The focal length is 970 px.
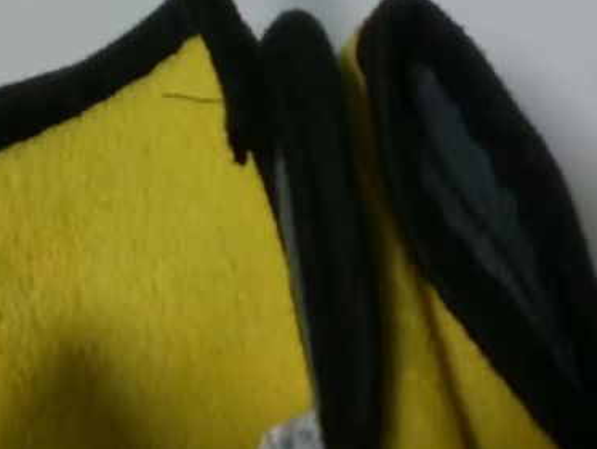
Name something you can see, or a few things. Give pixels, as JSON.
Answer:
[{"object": "towel", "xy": [47, 319]}]

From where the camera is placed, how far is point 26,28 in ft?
0.697

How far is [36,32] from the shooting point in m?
0.212

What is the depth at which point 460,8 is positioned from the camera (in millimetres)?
217

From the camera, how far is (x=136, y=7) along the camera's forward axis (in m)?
0.213

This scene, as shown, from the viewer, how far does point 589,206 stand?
0.209 metres

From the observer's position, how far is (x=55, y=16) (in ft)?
0.699

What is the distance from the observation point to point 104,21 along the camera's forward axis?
0.696 ft
